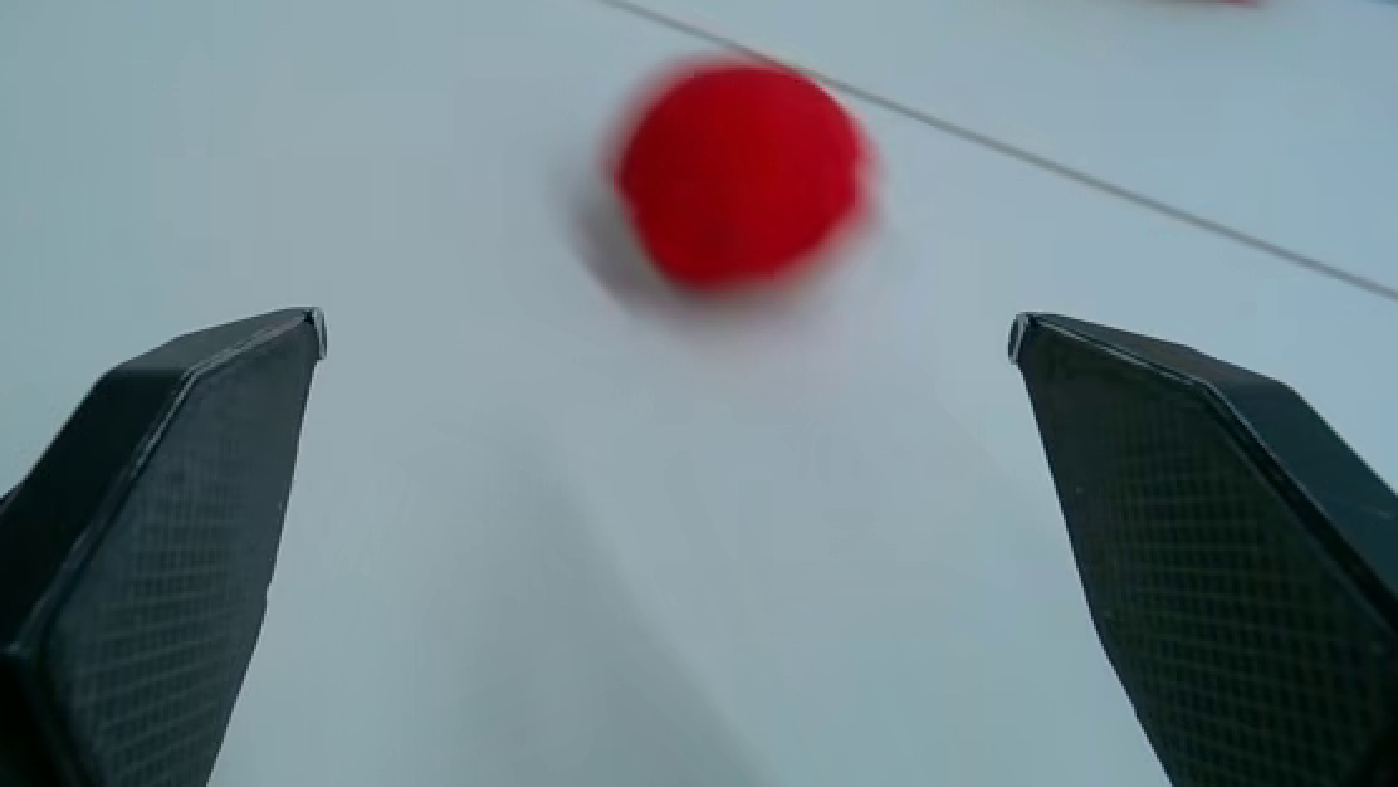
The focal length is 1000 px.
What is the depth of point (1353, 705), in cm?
5.7
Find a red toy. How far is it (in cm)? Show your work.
Position in the image: (740, 167)
Edge pixels: (637, 238), (838, 104)
Span in pixels = sqrt((838 - 637)**2 + (238 - 104)**2) = 242 px
Actual span ~ 5.1 cm
Depth = focal length * actual span / span in pixels = 1000 * 5.1 / 242 = 21.1 cm
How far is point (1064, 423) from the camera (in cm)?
9.3
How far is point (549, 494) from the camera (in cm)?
16.9
